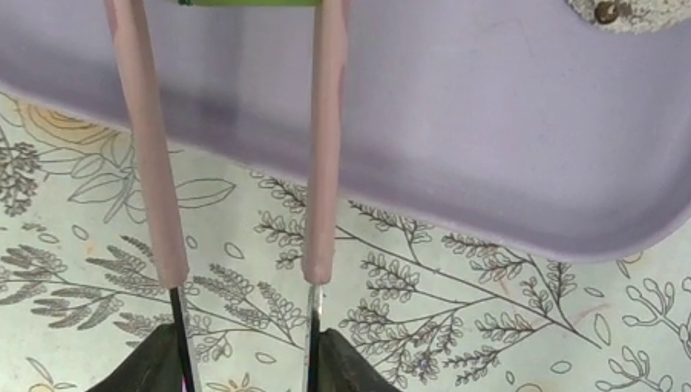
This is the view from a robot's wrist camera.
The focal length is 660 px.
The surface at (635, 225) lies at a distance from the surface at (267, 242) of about 10.7 cm.
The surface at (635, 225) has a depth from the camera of 20.5 cm.
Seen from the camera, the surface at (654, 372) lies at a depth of 22.1 cm.
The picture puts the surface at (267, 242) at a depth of 20.1 cm.
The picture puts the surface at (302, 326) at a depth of 20.7 cm.
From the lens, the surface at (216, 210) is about 19.8 cm away.
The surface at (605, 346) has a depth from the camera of 21.8 cm.
